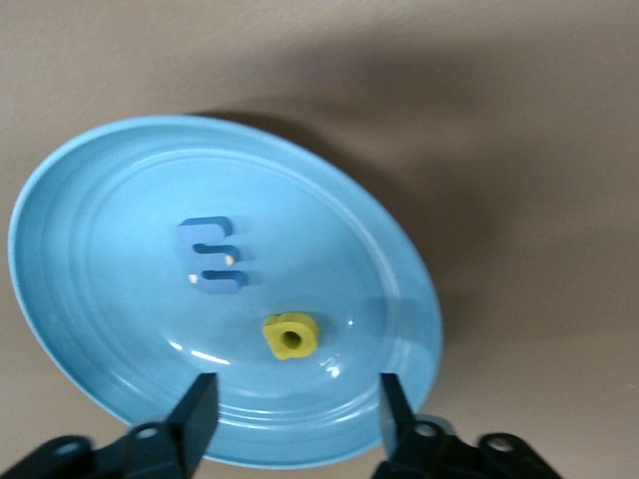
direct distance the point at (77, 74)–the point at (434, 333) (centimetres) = 17.8
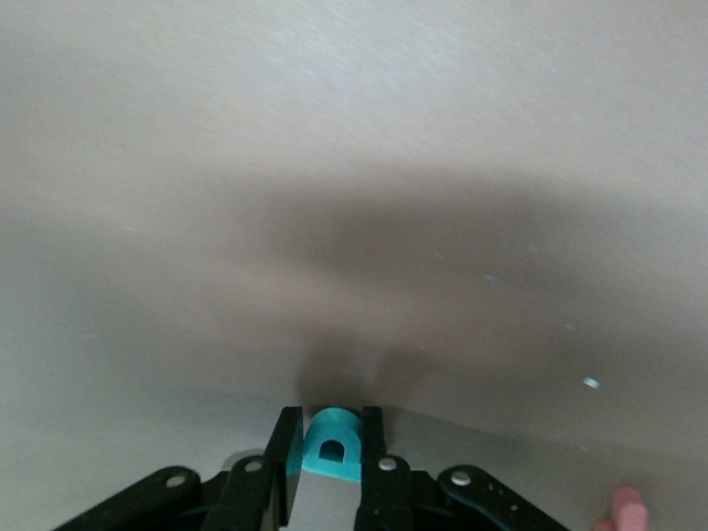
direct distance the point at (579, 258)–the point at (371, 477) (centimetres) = 9.2
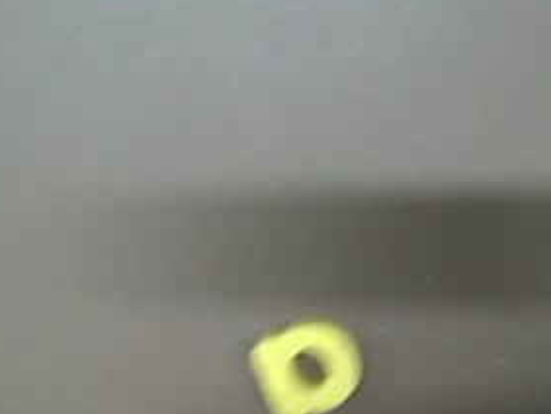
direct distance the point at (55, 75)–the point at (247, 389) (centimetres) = 10.0
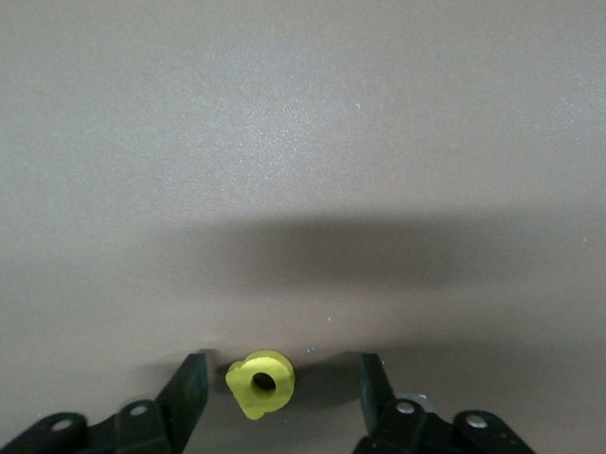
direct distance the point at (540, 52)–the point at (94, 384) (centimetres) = 23.0
